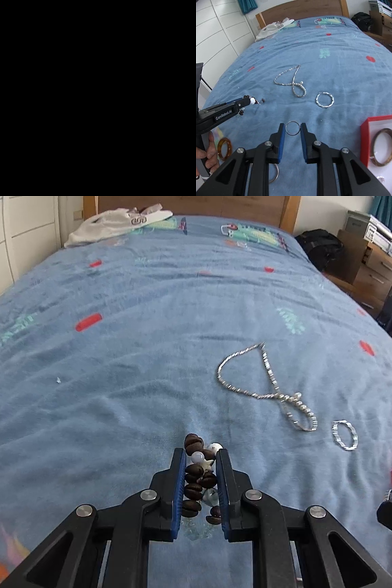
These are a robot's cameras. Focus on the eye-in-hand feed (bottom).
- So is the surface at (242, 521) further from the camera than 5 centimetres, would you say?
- Yes.
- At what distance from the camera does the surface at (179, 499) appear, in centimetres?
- 8.2 centimetres.
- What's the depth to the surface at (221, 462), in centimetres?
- 10.2 centimetres.
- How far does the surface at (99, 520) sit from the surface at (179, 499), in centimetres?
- 3.6 centimetres.
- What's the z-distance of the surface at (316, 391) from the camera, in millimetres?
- 237 millimetres.
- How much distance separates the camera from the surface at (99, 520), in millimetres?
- 65 millimetres.
